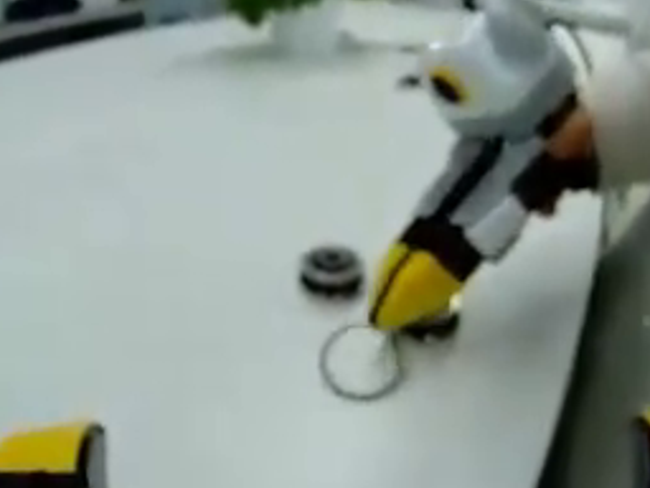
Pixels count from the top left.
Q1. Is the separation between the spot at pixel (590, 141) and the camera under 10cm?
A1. No

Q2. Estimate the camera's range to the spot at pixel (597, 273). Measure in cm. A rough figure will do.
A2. 42cm

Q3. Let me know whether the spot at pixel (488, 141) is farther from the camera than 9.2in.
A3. Yes

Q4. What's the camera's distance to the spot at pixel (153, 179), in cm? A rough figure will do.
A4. 50cm

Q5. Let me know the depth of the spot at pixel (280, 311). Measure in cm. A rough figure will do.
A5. 34cm

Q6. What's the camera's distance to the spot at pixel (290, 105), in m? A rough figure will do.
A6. 0.73m

